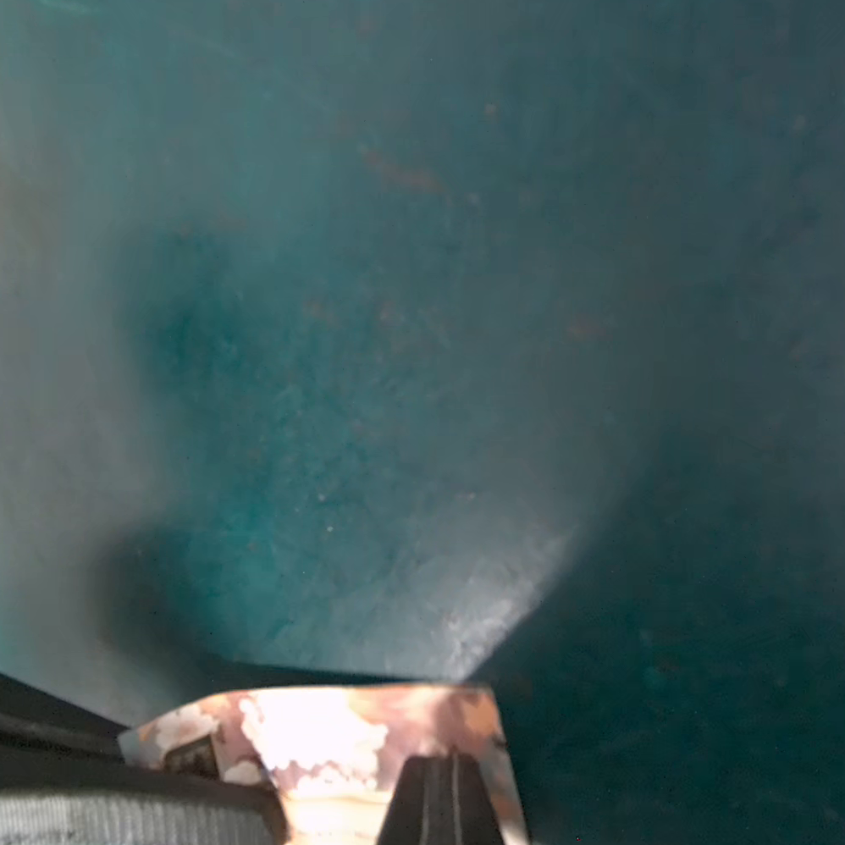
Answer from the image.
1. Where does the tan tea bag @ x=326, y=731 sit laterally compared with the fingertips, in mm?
19 millimetres to the left.
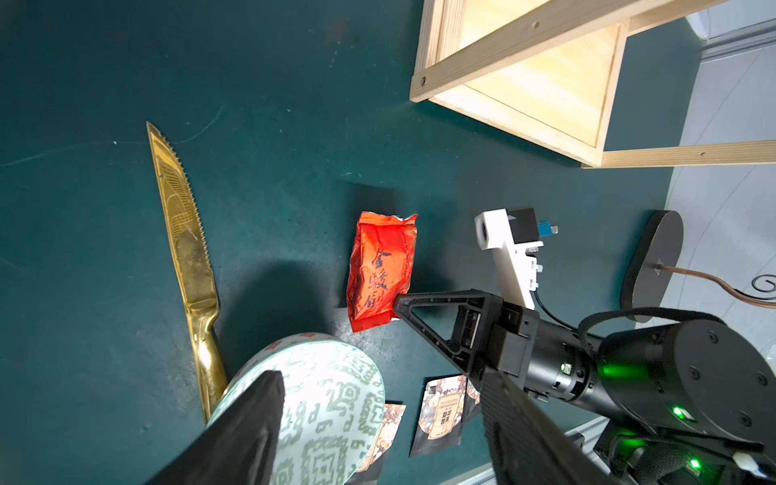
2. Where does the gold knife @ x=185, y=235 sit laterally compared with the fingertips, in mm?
128 millimetres to the left.
